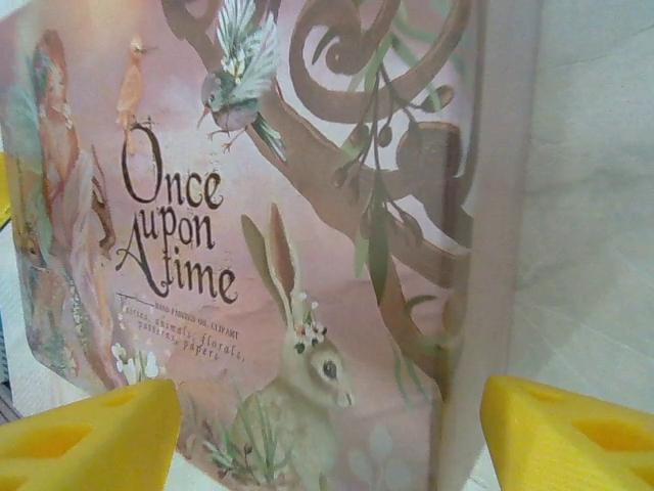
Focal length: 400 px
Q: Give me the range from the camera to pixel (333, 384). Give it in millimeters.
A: Looks like 100 mm.
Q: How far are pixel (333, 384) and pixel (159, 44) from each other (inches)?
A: Estimated: 4.4 in.
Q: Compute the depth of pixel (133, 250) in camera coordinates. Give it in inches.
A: The camera is 5.9 in from pixel (133, 250).
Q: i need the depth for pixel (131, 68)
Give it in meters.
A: Depth: 0.133 m.
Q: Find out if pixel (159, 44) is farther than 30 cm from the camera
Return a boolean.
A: False
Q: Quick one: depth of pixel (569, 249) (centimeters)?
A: Its depth is about 13.9 cm.
